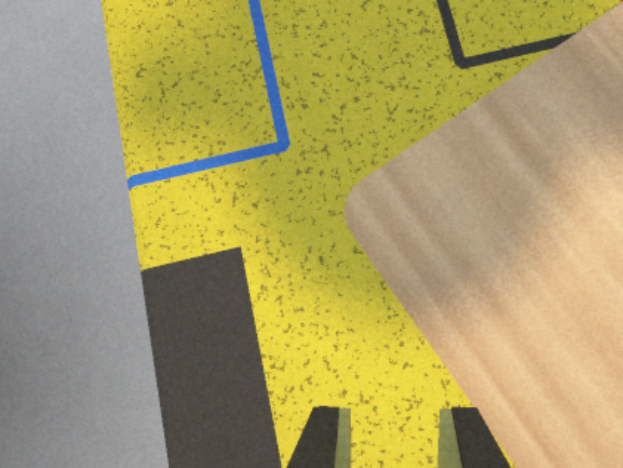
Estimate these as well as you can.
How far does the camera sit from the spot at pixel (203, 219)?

15.6 centimetres

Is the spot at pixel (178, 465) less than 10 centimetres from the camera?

no

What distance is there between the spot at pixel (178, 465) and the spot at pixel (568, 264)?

10.1 centimetres

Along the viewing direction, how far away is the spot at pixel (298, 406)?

14.6 centimetres

